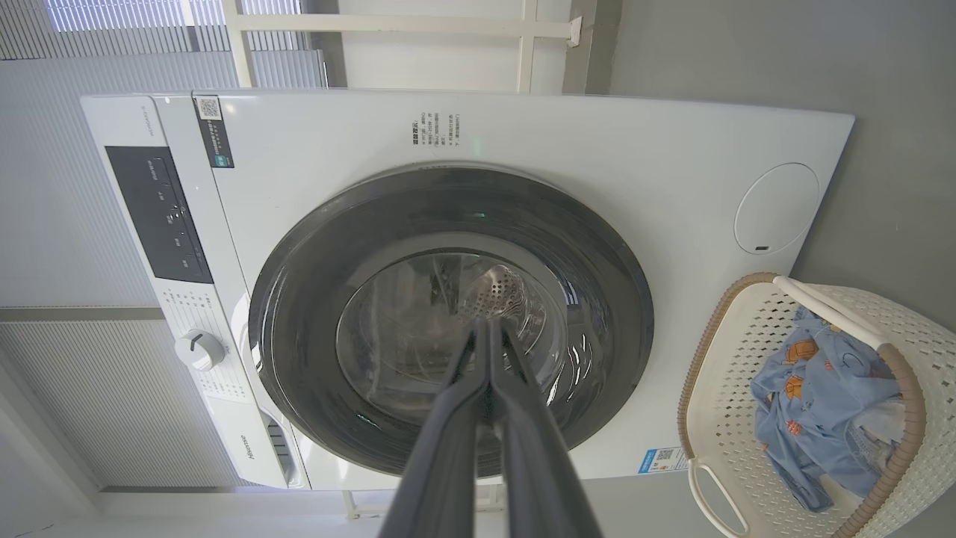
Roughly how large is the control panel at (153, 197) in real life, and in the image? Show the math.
True size: about 14.6 cm
Endpoints: (136, 146), (181, 281)
Size in pixels = sqrt((181 - 136)^2 + (281 - 146)^2) = 142 px
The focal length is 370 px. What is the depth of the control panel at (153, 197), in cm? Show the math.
Depth = focal length * true size / size in pixels = 370 * 14.6 / 142 = 38.0 cm
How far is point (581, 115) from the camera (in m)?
0.34
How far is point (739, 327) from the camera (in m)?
0.43
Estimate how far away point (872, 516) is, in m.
0.26
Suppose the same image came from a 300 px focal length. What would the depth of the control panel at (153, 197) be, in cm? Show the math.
Depth = focal length * true size / size in pixels = 300 * 14.6 / 142 = 30.8 cm
